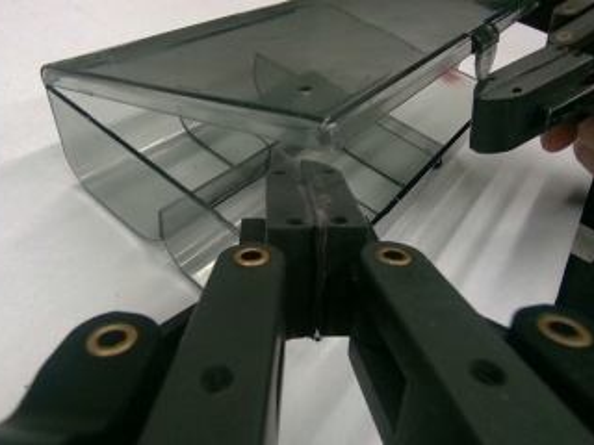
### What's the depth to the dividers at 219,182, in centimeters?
Around 19 cm.

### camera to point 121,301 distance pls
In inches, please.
Around 5 in.

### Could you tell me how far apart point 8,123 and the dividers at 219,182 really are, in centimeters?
Around 11 cm.

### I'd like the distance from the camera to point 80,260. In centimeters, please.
Around 14 cm.

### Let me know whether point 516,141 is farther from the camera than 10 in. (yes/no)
No.

